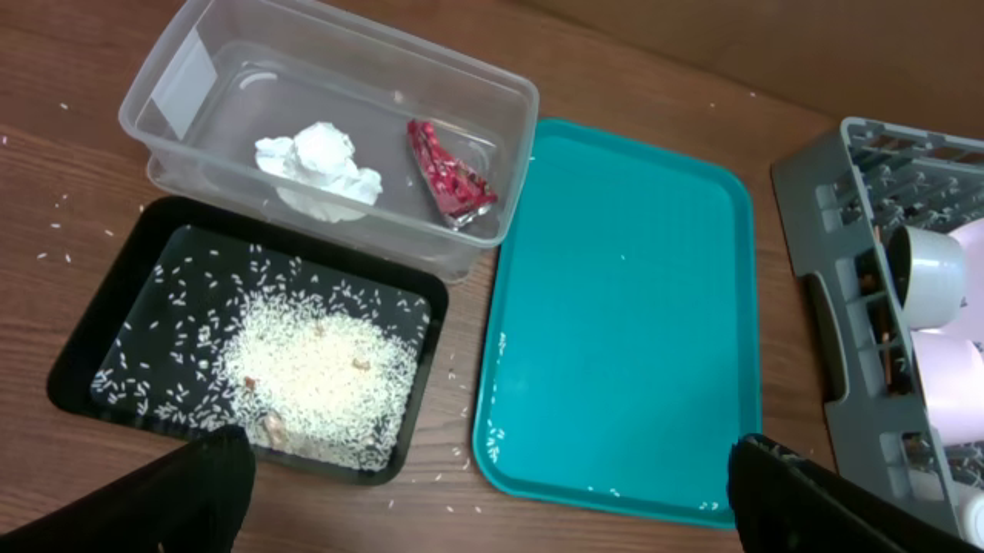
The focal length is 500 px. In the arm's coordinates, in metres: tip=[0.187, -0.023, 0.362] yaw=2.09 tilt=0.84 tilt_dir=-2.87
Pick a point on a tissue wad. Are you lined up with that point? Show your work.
Tissue wad: pixel (320, 166)
Where the gripper would land if it went straight down: (376, 457)
Gap right in the picture ~ -0.075 m
Gap up in the picture ~ 0.255 m
Picture right, in the arm's axes = (cos(yaw), sin(yaw)) = (cos(2.09), sin(2.09)) = (-0.496, 0.868)
Picture up, in the arm's axes = (-sin(yaw), cos(yaw)) = (-0.868, -0.496)
Move = gap right * picture right + gap up * picture up = -0.075 * (-0.496, 0.868) + 0.255 * (-0.868, -0.496) = (-0.184, -0.192) m
Goal = tip + move = (0.187, -0.023) + (-0.184, -0.192) = (0.003, -0.215) m
Length of the move = sqrt((-0.184)**2 + (-0.192)**2) = 0.266 m
Lined up (within 0.02 m)? 0.266 >= 0.02, so no
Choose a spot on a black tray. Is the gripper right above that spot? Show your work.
Black tray: pixel (114, 332)
Where the gripper would land if it went straight down: (376, 457)
Gap right in the picture ~ -0.220 m
Gap up in the picture ~ 0.095 m
Picture right, in the arm's axes = (cos(yaw), sin(yaw)) = (cos(2.09), sin(2.09)) = (-0.496, 0.868)
Picture up, in the arm's axes = (-sin(yaw), cos(yaw)) = (-0.868, -0.496)
Move = gap right * picture right + gap up * picture up = -0.220 * (-0.496, 0.868) + 0.095 * (-0.868, -0.496) = (0.027, -0.238) m
Goal = tip + move = (0.187, -0.023) + (0.027, -0.238) = (0.214, -0.261) m
Length of the move = sqrt(0.027**2 + (-0.238)**2) = 0.240 m
Lined up (within 0.02 m)? 0.240 >= 0.02, so no
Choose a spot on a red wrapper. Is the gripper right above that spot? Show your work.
Red wrapper: pixel (446, 169)
Where the gripper would land if it went straight down: (376, 457)
Gap right in the picture ~ 0.045 m
Gap up in the picture ~ 0.280 m
Picture right, in the arm's axes = (cos(yaw), sin(yaw)) = (cos(2.09), sin(2.09)) = (-0.496, 0.868)
Picture up, in the arm's axes = (-sin(yaw), cos(yaw)) = (-0.868, -0.496)
Move = gap right * picture right + gap up * picture up = 0.045 * (-0.496, 0.868) + 0.280 * (-0.868, -0.496) = (-0.265, -0.100) m
Goal = tip + move = (0.187, -0.023) + (-0.265, -0.100) = (-0.078, -0.123) m
Length of the move = sqrt((-0.265)**2 + (-0.100)**2) = 0.283 m
Lined up (within 0.02 m)? 0.283 >= 0.02, so no
